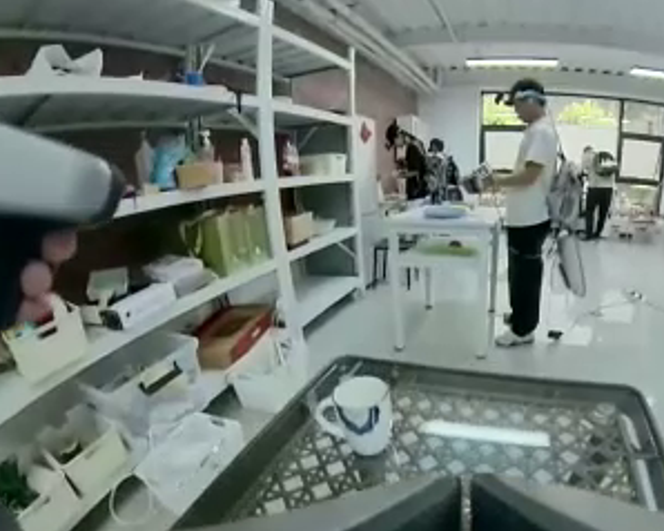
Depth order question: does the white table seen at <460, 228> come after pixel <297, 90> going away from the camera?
no
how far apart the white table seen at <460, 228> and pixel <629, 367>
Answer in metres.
roughly 1.26 meters
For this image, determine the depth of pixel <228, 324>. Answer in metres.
roughly 2.00 meters
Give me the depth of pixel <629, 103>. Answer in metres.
roughly 3.57 meters
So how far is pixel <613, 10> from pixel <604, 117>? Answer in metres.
roughly 2.11 meters
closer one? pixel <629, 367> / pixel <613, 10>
pixel <629, 367>
